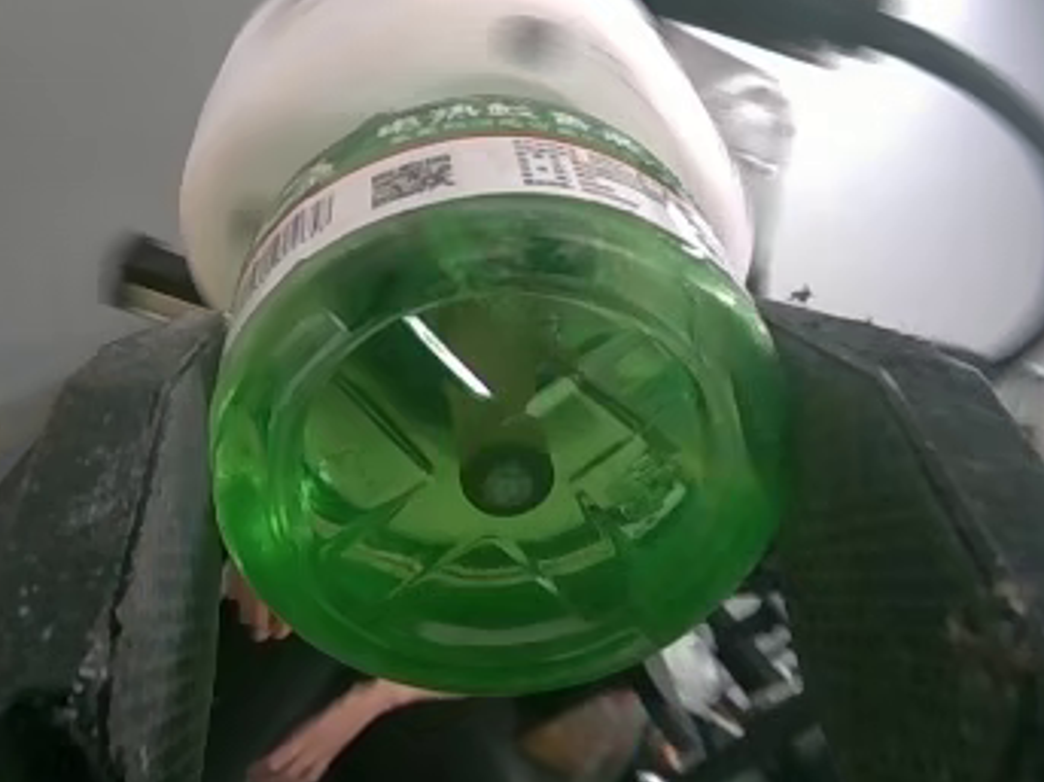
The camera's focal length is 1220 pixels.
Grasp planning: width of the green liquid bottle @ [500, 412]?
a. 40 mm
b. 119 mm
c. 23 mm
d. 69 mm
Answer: a.
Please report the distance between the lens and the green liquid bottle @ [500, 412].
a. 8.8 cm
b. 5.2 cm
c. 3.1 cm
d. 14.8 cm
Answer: a.
